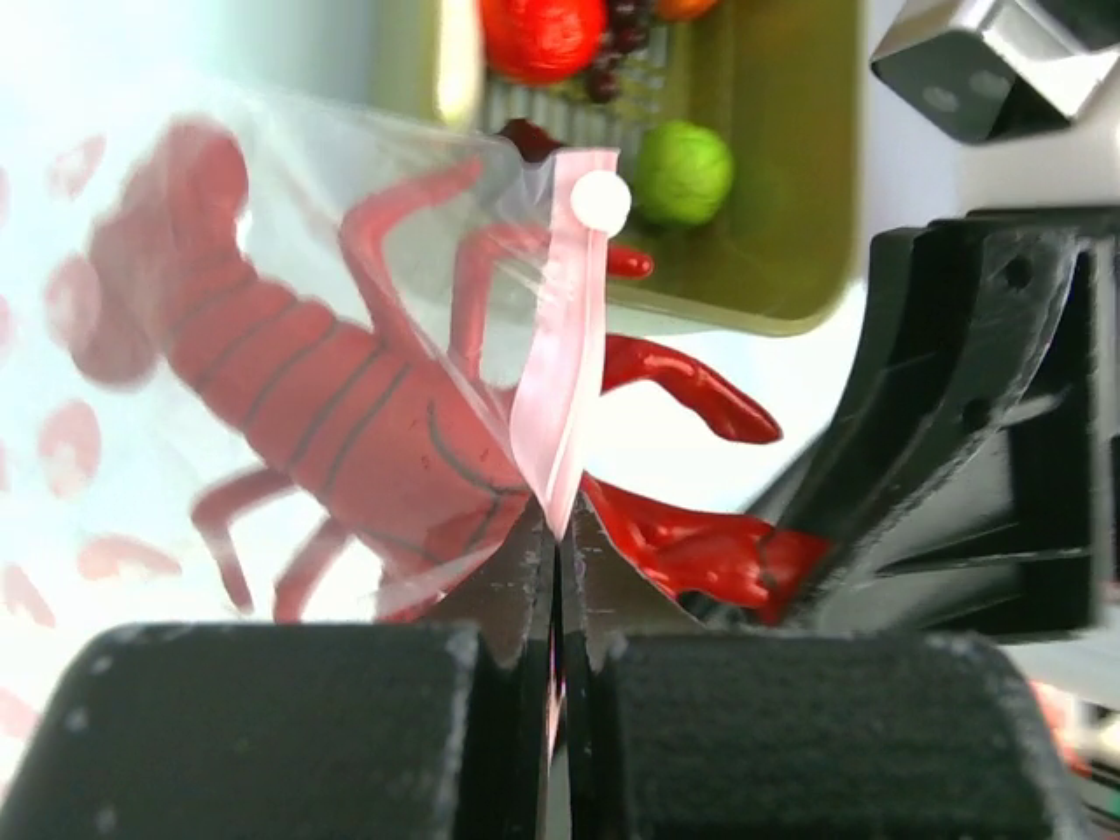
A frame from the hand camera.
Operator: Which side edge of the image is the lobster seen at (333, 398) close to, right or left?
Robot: Left.
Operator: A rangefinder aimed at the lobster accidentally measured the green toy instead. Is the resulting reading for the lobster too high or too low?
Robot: Too high.
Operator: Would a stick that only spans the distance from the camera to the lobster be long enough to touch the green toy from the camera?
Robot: No.
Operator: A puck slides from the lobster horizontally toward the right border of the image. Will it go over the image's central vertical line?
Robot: Yes.
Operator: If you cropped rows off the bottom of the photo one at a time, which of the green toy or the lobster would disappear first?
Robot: The lobster.
